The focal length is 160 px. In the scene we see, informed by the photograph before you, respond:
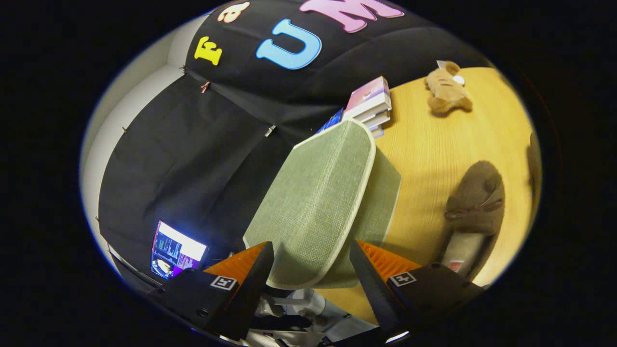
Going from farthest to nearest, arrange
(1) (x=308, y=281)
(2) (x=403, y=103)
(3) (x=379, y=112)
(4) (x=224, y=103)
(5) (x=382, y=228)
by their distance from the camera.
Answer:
(4) (x=224, y=103), (2) (x=403, y=103), (3) (x=379, y=112), (5) (x=382, y=228), (1) (x=308, y=281)

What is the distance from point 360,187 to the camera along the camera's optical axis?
169 mm

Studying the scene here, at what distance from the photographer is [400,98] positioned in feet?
1.456

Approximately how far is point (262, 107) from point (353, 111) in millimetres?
777

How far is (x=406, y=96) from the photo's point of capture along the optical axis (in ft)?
1.377

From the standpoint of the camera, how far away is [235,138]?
0.956 metres

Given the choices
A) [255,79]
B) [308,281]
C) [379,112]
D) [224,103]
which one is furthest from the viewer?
[224,103]

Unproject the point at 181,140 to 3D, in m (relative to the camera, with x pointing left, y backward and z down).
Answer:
(0.888, -0.759, -0.308)

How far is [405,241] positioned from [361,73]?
0.747 metres

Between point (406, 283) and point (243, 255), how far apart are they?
12.2cm

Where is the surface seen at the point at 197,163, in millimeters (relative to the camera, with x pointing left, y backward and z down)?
(745, -823, -123)

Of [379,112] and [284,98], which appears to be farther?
[284,98]

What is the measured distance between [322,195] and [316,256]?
0.069 m

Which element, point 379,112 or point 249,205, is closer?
point 379,112

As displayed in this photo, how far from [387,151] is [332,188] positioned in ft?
0.954

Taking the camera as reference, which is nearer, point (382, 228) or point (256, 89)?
point (382, 228)

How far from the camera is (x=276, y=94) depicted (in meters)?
0.837

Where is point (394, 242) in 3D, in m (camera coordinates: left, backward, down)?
(-0.139, -0.225, 0.122)

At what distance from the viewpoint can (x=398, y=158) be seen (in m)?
0.328

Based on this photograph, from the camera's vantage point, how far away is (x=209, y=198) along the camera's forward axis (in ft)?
2.779

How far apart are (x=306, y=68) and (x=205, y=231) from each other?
4.039 ft

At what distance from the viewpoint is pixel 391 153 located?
14.01 inches

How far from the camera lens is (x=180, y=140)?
75.6 cm
